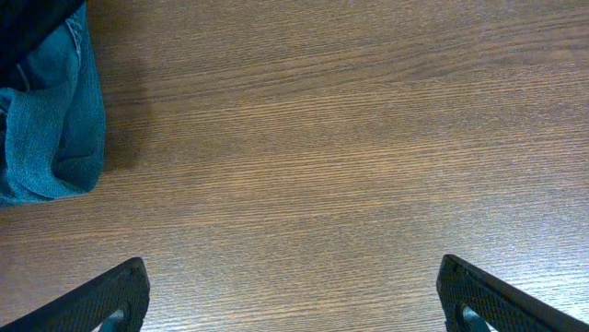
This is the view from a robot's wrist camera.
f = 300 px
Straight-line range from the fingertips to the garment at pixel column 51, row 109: 208 millimeters.
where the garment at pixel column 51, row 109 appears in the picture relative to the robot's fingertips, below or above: Above.
